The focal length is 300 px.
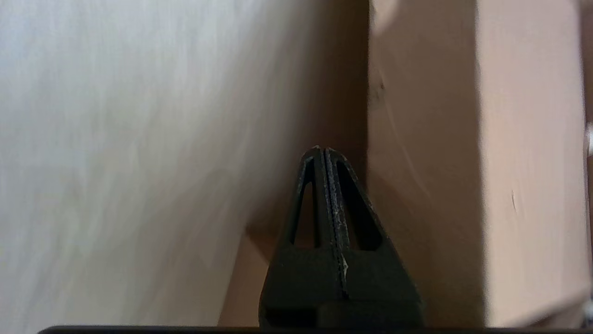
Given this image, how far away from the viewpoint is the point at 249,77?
0.619 ft

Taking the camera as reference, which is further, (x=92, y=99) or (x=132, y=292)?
(x=132, y=292)

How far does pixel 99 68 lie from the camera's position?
14.8 centimetres

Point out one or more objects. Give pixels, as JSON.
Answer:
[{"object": "cardboard wall", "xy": [426, 139]}]

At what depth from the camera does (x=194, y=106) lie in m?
0.176

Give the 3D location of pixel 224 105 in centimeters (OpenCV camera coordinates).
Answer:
(-4.3, -3.9, 18.6)

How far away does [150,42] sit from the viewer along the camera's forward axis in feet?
0.510

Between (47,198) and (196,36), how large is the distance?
4.48 inches

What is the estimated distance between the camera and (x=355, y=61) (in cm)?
23.2

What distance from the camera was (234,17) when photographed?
174mm

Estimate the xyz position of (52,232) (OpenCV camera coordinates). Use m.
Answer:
(-0.127, 0.033, 0.157)

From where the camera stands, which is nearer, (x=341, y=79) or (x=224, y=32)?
(x=224, y=32)

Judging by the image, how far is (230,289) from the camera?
226 mm

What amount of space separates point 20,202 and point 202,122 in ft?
0.317

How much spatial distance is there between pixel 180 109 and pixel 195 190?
5.1cm

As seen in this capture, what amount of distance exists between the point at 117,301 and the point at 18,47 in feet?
0.476

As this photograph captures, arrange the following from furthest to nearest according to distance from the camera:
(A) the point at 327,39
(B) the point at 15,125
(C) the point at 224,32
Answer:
(A) the point at 327,39
(C) the point at 224,32
(B) the point at 15,125

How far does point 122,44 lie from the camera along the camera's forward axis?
0.150 m
